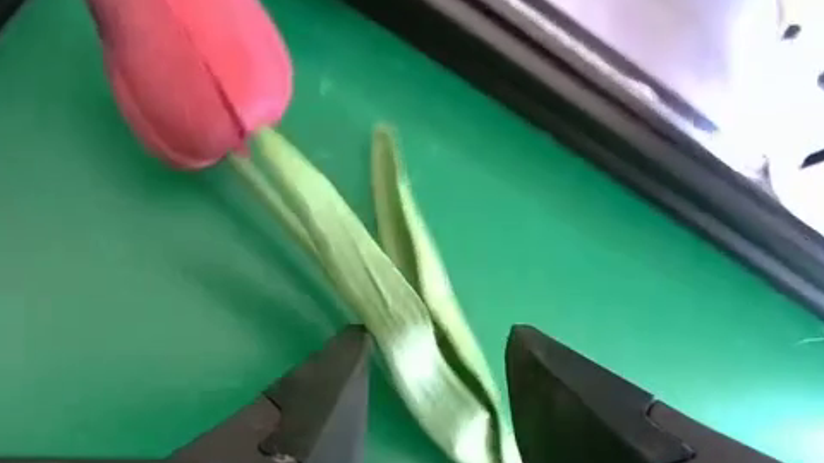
Along the approach vector, what's the offset from the TCP to the green stem at (364, 273)? (Unit: cm) Answer in a sentence. Answer: Ignoring sideways offset, the green stem at (364, 273) is ahead of the fingertips along the gripper's axis by 3.3 cm.
gripper pushed 1.4 cm where it points... still short of the pink bud at (186, 50)? Answer: yep
Give the horizontal offset in the image from the fingertips to the pink bud at (186, 50). (Unit: cm) Answer in a sentence. Answer: Measured left/right from the fingertips, the pink bud at (186, 50) sits 4.9 cm left.
How far does the green stem at (364, 273) sit to either side of the jaws? (Unit: cm) Answer in a sentence. Answer: The left/right displacement of the green stem at (364, 273) relative to the tool tip is 1.1 cm left.
The pink bud at (186, 50) relative to the end effector axis, up/down, as seen from the wrist camera? (Unit: cm) Answer in a sentence. Answer: Looking through the wrist camera, the vertical separation between the gripper's forward line and the pink bud at (186, 50) is 5.6 cm up.
In the gripper's own frame, what's the up/down move from the current aim to the green stem at (364, 273)? (Unit: cm) Answer in a sentence. Answer: In the tool frame, the up-or-down offset from the tool line to the green stem at (364, 273) is 0.3 cm up.
